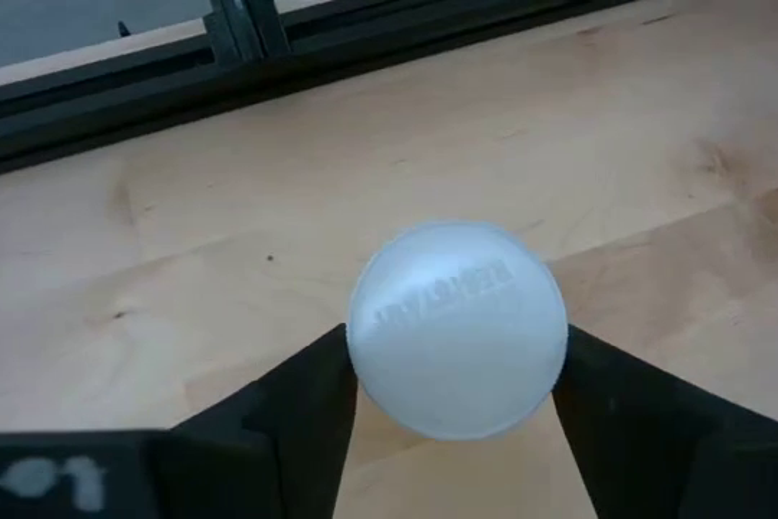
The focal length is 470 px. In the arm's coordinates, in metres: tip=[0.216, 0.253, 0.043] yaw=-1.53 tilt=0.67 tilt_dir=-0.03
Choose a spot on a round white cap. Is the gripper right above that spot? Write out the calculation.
Round white cap: pixel (455, 325)
Going straight down, the gripper lands at: (458, 345)
Gap right in the image ≈ -0.004 m
Gap up in the image ≈ 0.001 m
Image right, in the arm's axes = (cos(yaw), sin(yaw)) = (cos(-1.53), sin(-1.53)) = (0.041, -0.999)
Image up, in the arm's axes = (-sin(yaw), cos(yaw)) = (0.999, 0.041)
Move = gap right × image right + gap up × image up = -0.004 × (0.041, -0.999) + 0.001 × (0.999, 0.041) = (0.001, 0.004) m
Goal = tip + move = (0.216, 0.253) + (0.001, 0.004) = (0.217, 0.257) m
Distance to move = √(0.001² + 0.004²) = 0.004 m
Lined up (within 0.02 m)? 0.004 < 0.02, so yes
